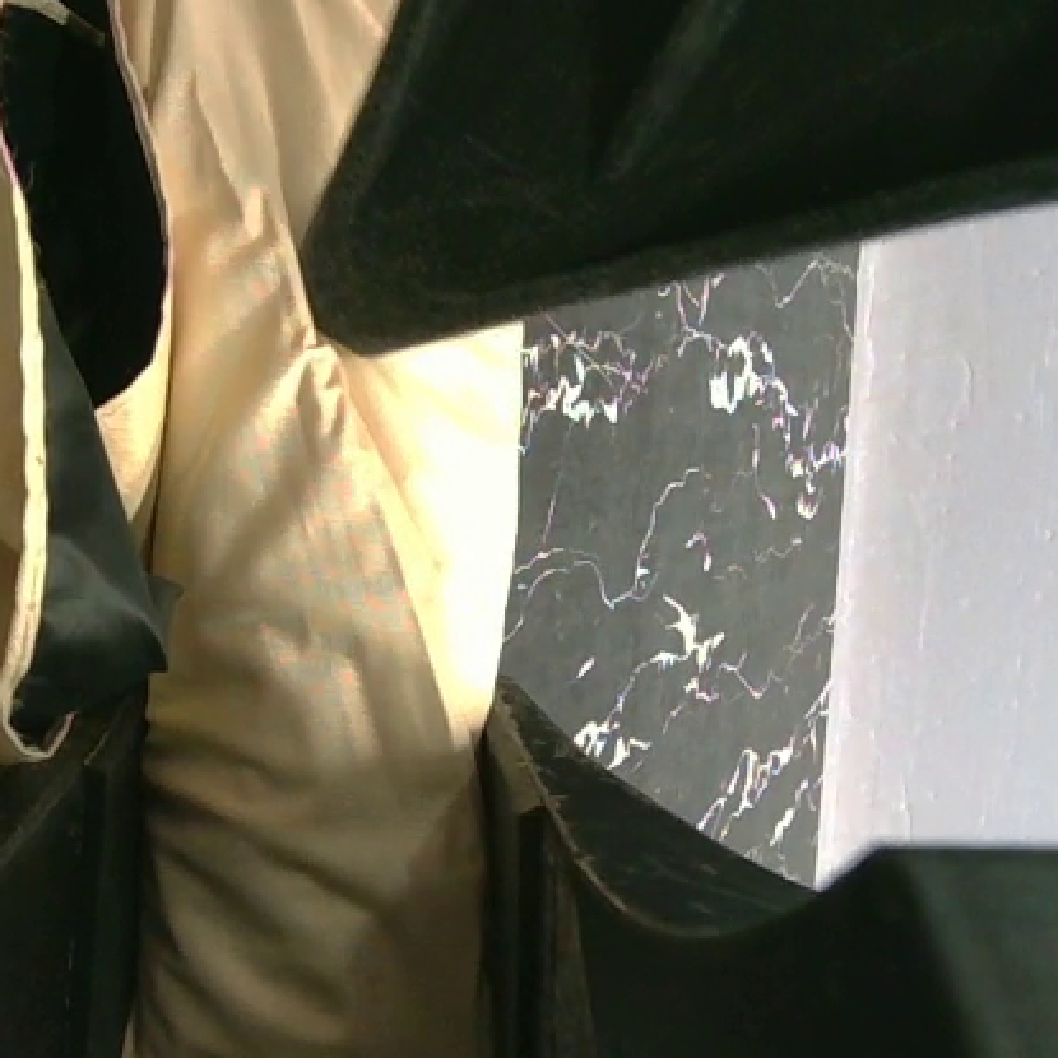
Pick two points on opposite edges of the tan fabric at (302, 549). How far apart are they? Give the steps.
Real span ≈ 3.9 cm
Endpoints: (155, 550), (512, 548)
Span in the image = √((512 − 155)² + (550 − 548)²) = 357 px
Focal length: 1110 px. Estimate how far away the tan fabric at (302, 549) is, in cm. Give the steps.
Distance from the camera = focal length × real span ÷ span in the image = 1110 × 3.9 ÷ 357 = 12.1 cm
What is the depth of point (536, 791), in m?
0.097
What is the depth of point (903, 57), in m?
0.079
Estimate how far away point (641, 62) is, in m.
0.089
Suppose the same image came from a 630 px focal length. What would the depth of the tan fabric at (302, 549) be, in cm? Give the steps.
Distance from the camera = focal length × real span ÷ span in the image = 630 × 3.9 ÷ 357 = 6.9 cm
